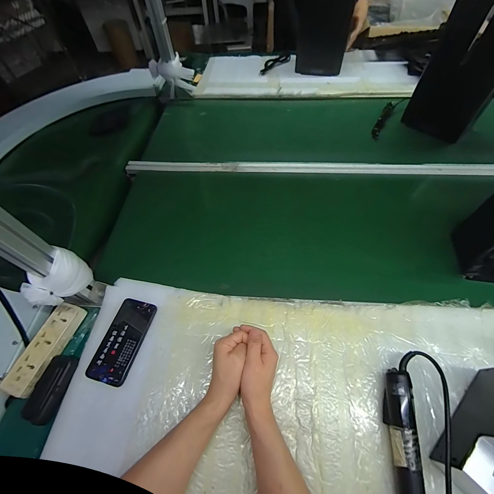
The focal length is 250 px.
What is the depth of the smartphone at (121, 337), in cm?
49.8
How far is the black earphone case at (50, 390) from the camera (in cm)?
45.9
